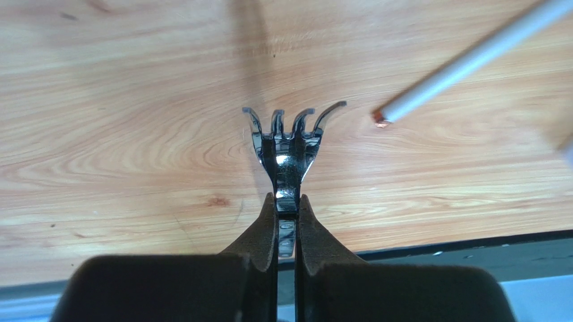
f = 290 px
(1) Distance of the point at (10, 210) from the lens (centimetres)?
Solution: around 21.2 cm
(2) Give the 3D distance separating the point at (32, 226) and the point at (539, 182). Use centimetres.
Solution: around 40.3 cm
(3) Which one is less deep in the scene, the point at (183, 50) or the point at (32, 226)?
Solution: the point at (183, 50)
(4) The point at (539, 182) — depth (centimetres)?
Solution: around 22.6 cm
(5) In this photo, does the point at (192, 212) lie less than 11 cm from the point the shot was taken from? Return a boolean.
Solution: false
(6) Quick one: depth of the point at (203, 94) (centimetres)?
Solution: around 14.7 cm
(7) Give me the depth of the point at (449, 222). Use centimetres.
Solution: around 26.7 cm
